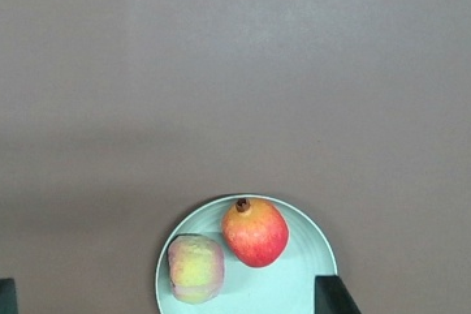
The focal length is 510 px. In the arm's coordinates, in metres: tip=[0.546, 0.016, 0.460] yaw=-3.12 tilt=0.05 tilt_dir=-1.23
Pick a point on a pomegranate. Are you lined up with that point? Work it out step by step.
Pomegranate: at (256, 232)
Where the gripper would land: (193, 125)
Offset right in the picture: about 0.070 m
Offset up in the picture: about -0.112 m
Picture right, in the arm's axes = (cos(yaw), sin(yaw)) = (cos(-3.12), sin(-3.12)) = (-1.000, -0.022)
Picture up, in the arm's axes = (-sin(yaw), cos(yaw)) = (0.022, -1.000)
Move = offset right * picture right + offset up * picture up = 0.070 * (-1.000, -0.022) + (-0.112) * (0.022, -1.000) = (-0.072, 0.110) m
Goal = tip + move = (0.546, 0.016) + (-0.072, 0.110) = (0.474, 0.126) m
Distance to move = sqrt((-0.072)^2 + 0.110^2) = 0.131 m
Lined up (within 0.02 m)? 0.131 >= 0.02, so no
